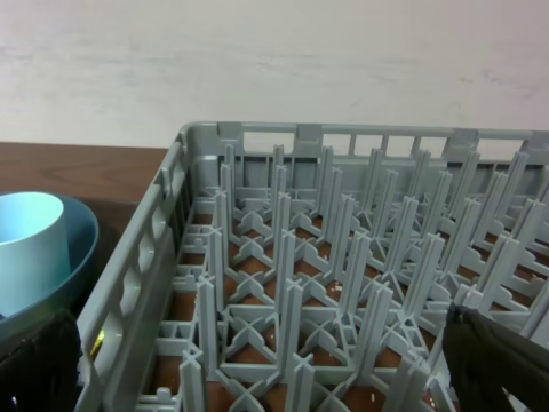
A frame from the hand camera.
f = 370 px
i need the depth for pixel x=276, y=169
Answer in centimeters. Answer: 38.5 cm or so.
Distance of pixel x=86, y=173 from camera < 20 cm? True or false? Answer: False.
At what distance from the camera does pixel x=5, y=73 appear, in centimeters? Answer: Around 54.4 cm.
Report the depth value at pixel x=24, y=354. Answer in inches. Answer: Its depth is about 2.9 in.
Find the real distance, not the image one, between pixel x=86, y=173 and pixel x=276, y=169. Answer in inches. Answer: Around 11.9 in, point to point.
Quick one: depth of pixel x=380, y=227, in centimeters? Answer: Close to 39.6 cm.
